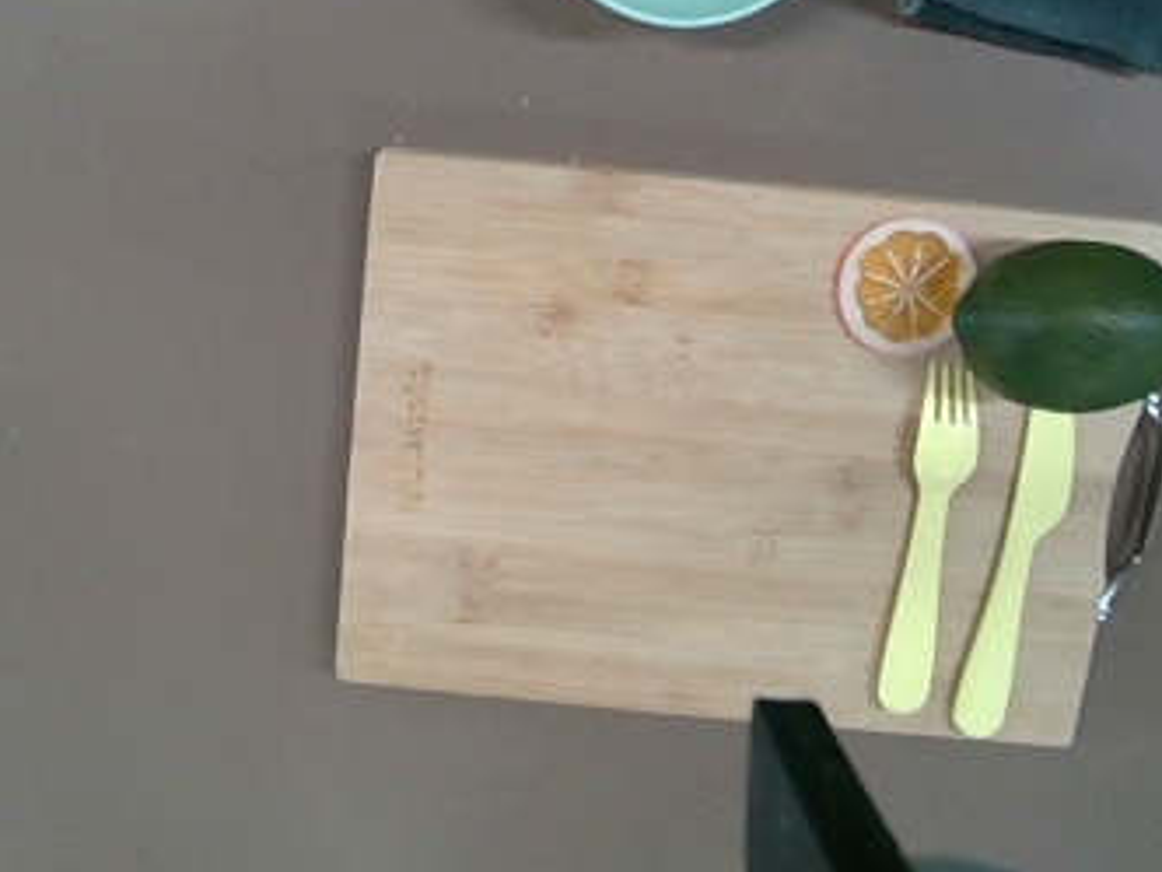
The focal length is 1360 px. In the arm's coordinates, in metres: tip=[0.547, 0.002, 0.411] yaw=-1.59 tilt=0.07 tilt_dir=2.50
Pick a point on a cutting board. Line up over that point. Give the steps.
Cutting board: pixel (635, 457)
Going straight down, the gripper lands at: (457, 214)
Error right in the image ≈ 0.074 m
Error up in the image ≈ -0.104 m
Image right, in the arm's axes = (cos(yaw), sin(yaw)) = (cos(-1.59), sin(-1.59)) = (-0.019, -1.000)
Image up, in the arm's axes = (-sin(yaw), cos(yaw)) = (1.000, -0.019)
Move = error right × image right + error up × image up = 0.074 × (-0.019, -1.000) + (-0.104) × (1.000, -0.019) = (-0.105, -0.072) m
Target = tip + move = (0.547, 0.002) + (-0.105, -0.072) = (0.442, -0.070) m
Distance to move = √((-0.105)² + (-0.072)²) = 0.127 m
Lined up before moving (within 0.02 m)? 0.127 ≥ 0.02, so no
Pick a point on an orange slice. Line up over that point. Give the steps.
Orange slice: pixel (901, 285)
Going straight down, the gripper lands at: (457, 214)
Error right in the image ≈ 0.181 m
Error up in the image ≈ -0.030 m
Image right, in the arm's axes = (cos(yaw), sin(yaw)) = (cos(-1.59), sin(-1.59)) = (-0.019, -1.000)
Image up, in the arm's axes = (-sin(yaw), cos(yaw)) = (1.000, -0.019)
Move = error right × image right + error up × image up = 0.181 × (-0.019, -1.000) + (-0.030) × (1.000, -0.019) = (-0.033, -0.180) m
Target = tip + move = (0.547, 0.002) + (-0.033, -0.180) = (0.514, -0.178) m
Distance to move = √((-0.033)² + (-0.180)²) = 0.183 m
Lined up before moving (within 0.02 m)? 0.183 ≥ 0.02, so no
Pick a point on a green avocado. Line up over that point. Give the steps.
Green avocado: pixel (1069, 327)
Going straight down, the gripper lands at: (457, 214)
Error right in the image ≈ 0.227 m
Error up in the image ≈ -0.034 m
Image right, in the arm's axes = (cos(yaw), sin(yaw)) = (cos(-1.59), sin(-1.59)) = (-0.019, -1.000)
Image up, in the arm's axes = (-sin(yaw), cos(yaw)) = (1.000, -0.019)
Move = error right × image right + error up × image up = 0.227 × (-0.019, -1.000) + (-0.034) × (1.000, -0.019) = (-0.038, -0.226) m
Target = tip + move = (0.547, 0.002) + (-0.038, -0.226) = (0.509, -0.224) m
Distance to move = √((-0.038)² + (-0.226)²) = 0.229 m
Lined up before moving (within 0.02 m)? 0.229 ≥ 0.02, so no
